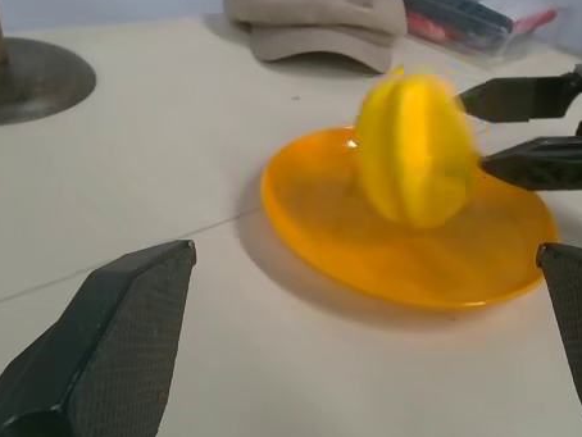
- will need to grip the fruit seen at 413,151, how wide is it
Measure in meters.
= 0.061
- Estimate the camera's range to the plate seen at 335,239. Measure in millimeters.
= 307
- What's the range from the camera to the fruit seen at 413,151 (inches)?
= 10.2
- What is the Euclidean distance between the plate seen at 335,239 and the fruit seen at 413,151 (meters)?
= 0.078
